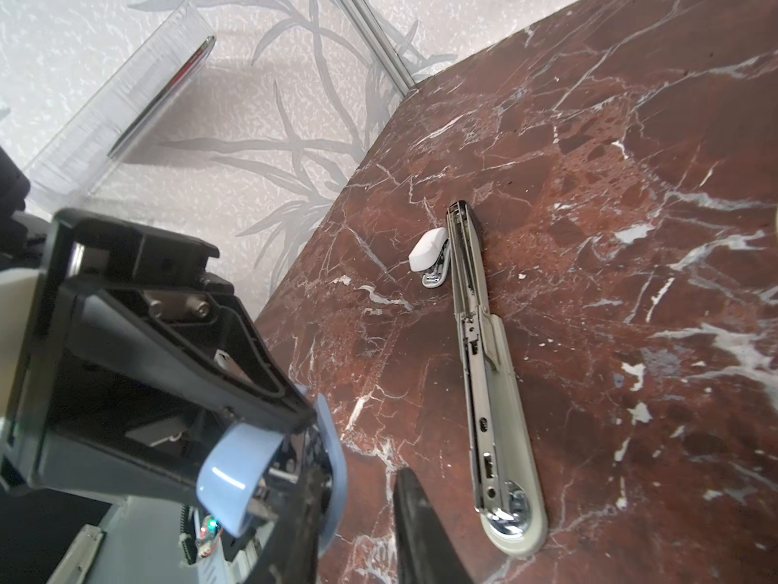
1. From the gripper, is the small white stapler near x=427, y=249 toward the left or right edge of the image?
right
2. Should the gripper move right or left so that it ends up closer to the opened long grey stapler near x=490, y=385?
right
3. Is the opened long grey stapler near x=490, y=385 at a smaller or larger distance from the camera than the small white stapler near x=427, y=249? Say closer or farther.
closer
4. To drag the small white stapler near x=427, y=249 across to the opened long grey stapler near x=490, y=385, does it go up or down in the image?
down
